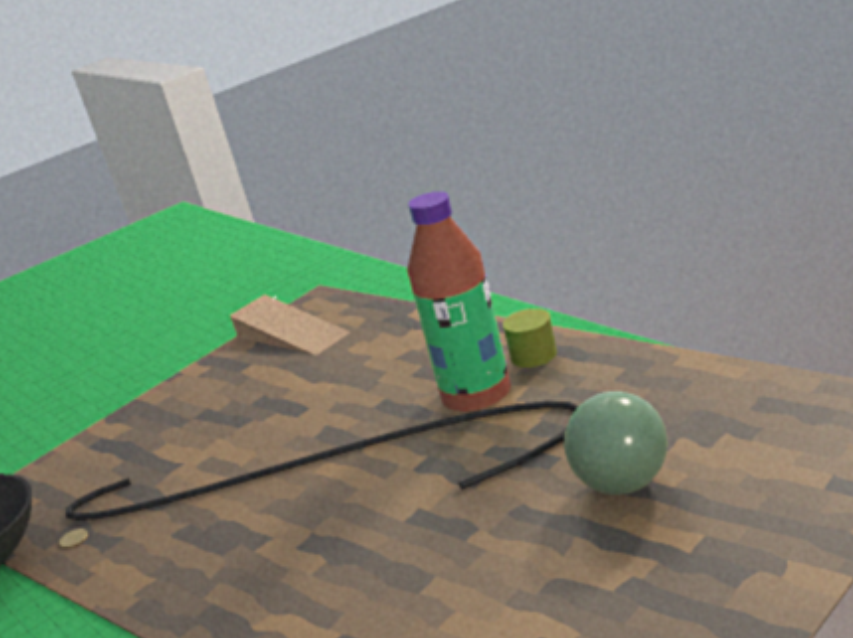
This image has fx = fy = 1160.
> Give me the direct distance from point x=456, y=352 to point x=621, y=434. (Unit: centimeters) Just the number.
19.3
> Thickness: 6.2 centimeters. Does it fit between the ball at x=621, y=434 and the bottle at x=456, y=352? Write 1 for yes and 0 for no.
1
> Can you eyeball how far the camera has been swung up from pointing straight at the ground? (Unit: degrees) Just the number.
65
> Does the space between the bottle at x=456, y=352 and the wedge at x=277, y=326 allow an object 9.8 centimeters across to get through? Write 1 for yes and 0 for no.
1
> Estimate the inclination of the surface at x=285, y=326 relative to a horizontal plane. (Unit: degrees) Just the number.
11
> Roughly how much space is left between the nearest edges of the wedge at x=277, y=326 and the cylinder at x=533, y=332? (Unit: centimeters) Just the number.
18.2
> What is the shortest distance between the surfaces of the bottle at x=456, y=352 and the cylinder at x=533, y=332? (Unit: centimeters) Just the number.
1.7
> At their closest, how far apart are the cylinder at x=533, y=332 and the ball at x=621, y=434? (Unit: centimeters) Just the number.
15.9
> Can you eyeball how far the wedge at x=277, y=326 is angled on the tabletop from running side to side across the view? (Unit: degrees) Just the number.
42
